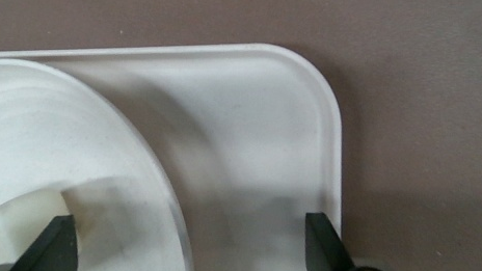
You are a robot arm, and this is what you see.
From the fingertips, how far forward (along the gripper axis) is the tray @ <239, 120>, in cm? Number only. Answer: 1.6
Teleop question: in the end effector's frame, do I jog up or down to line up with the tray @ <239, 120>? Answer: up
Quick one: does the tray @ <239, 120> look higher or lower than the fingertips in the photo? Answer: Higher.
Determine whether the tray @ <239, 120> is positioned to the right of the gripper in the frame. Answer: Yes.
